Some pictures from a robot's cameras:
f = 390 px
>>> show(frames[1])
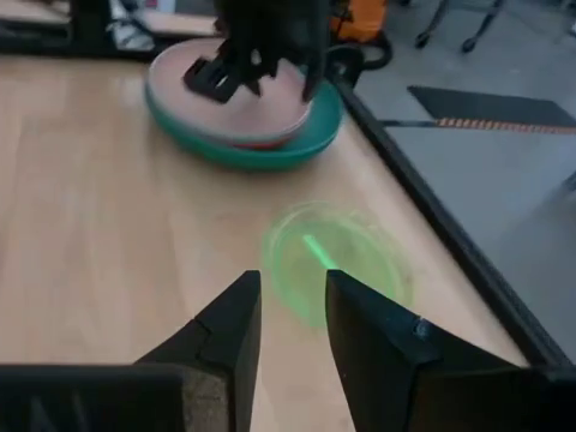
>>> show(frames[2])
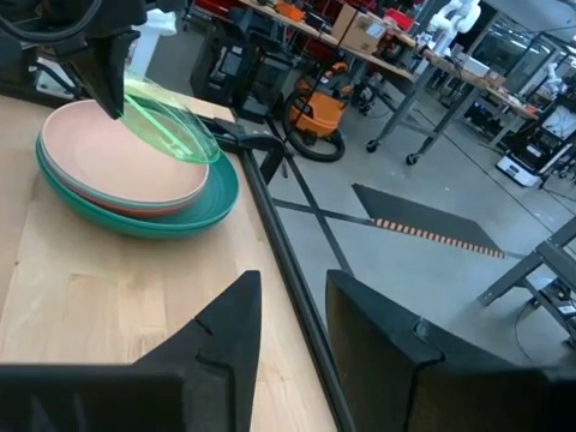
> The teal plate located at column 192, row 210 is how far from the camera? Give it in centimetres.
Around 47.0 cm.
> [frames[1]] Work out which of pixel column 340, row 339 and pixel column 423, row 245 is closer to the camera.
Pixel column 340, row 339.
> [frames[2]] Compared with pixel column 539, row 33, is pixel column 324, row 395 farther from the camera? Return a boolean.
False
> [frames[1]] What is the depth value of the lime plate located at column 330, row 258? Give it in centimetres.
Around 39.9 cm.
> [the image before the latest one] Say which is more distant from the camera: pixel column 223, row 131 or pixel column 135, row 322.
Pixel column 223, row 131.
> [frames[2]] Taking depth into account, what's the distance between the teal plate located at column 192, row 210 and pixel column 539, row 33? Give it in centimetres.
Around 615.2 cm.
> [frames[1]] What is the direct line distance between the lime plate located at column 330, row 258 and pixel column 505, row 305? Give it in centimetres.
Around 18.0 cm.
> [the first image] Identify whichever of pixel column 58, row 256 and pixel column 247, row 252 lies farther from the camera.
Pixel column 247, row 252.
